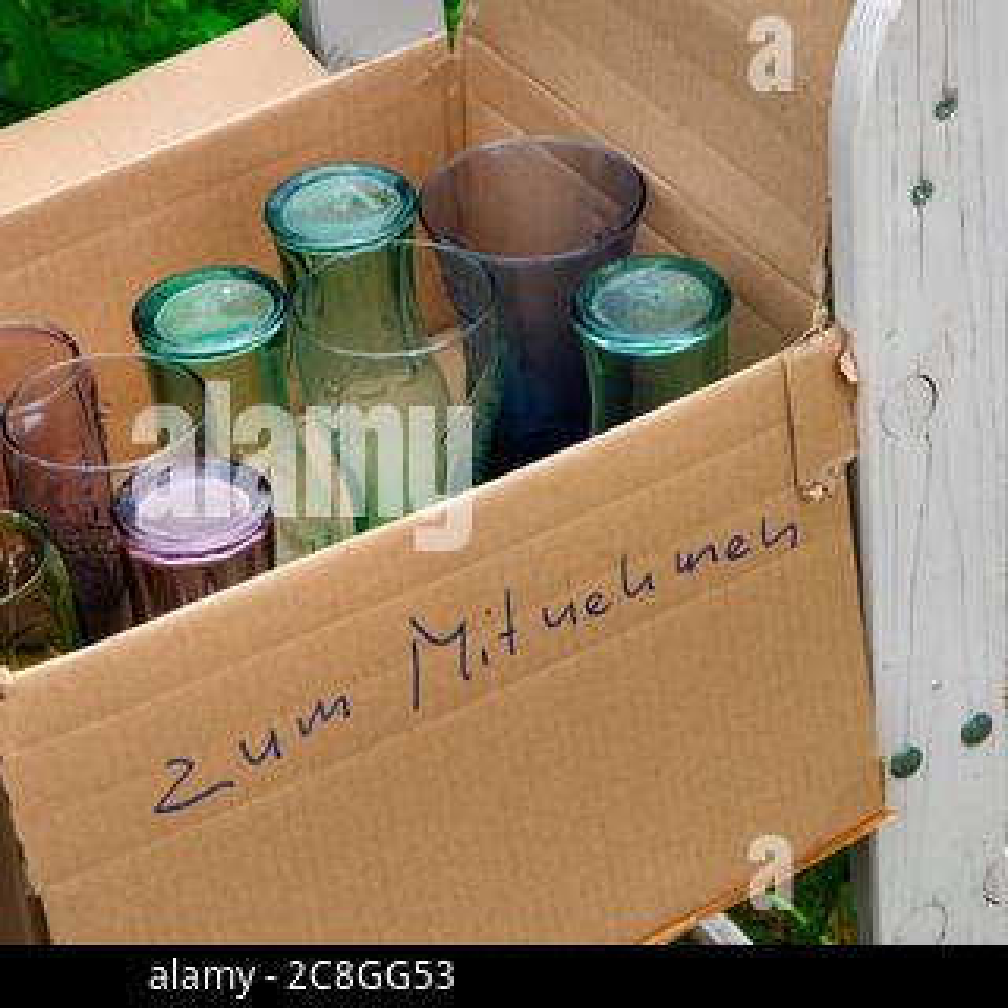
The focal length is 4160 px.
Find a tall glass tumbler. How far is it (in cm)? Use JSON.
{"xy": [540, 269], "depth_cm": 158.9}
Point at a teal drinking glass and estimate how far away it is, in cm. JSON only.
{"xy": [401, 373], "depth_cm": 155.5}
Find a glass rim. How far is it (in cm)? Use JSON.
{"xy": [552, 146], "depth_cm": 164.2}
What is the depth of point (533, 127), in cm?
167.6
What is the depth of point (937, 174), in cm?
151.5
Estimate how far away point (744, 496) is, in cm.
151.6
